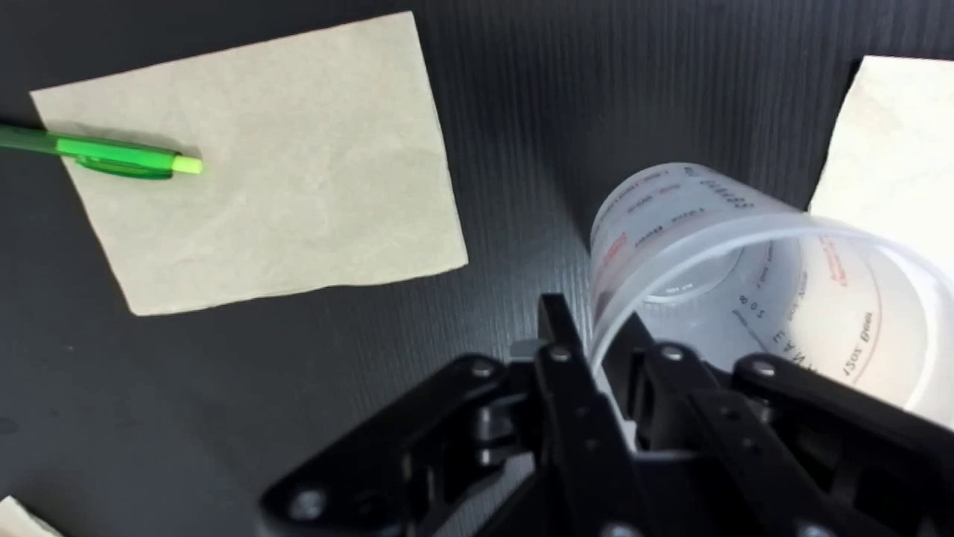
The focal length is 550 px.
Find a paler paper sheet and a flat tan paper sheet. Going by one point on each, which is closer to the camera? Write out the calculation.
Paler paper sheet: at (888, 142), depth ≈ 21.1 cm
Flat tan paper sheet: at (297, 185), depth ≈ 23.3 cm
Comparison: 21.1 < 23.3
Answer: paler paper sheet
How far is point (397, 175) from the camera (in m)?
0.23
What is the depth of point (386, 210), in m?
0.23
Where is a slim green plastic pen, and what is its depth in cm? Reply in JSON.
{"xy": [123, 154], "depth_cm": 22.6}
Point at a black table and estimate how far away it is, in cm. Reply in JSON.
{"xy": [515, 112], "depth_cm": 21.5}
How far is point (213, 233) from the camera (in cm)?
24.5
